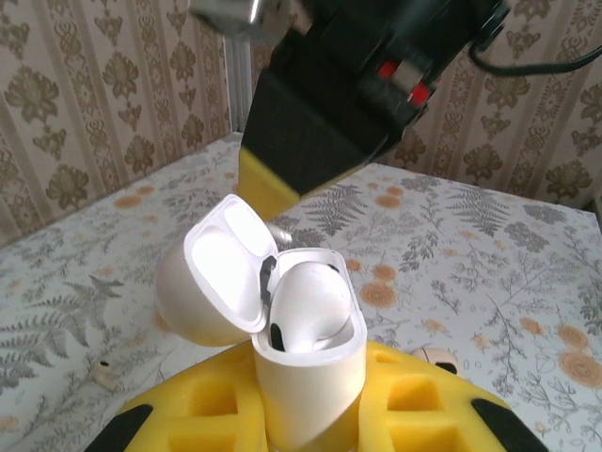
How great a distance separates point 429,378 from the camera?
0.068 meters

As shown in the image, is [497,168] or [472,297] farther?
[497,168]

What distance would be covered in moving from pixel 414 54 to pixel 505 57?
0.585 meters

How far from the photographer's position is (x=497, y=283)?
43.8 cm

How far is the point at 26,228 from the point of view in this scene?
1.710 ft

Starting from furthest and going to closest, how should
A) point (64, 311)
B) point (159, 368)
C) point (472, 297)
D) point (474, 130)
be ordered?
point (474, 130), point (472, 297), point (64, 311), point (159, 368)

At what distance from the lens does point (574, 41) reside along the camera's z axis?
540 mm

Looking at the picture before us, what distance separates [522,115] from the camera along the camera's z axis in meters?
0.615

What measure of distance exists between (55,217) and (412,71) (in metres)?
0.599

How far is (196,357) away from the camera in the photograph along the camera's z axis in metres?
0.342

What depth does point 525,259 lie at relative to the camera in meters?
0.478

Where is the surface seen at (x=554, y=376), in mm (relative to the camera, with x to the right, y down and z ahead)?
(232, 139, 336)

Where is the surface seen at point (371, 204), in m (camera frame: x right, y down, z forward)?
(0.106, -0.035, 0.583)

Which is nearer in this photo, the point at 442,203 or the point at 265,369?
the point at 265,369

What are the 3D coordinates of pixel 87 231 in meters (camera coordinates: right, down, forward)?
(-0.298, 0.006, 0.502)

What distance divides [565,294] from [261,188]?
0.427 meters

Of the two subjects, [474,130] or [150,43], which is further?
[474,130]

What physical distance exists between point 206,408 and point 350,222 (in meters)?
0.480

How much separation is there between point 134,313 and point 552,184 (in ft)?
2.276

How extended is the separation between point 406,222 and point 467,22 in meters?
0.412

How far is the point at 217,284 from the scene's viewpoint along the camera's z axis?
61 mm

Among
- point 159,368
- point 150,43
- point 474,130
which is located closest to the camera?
point 159,368

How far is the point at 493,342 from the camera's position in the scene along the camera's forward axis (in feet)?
1.200
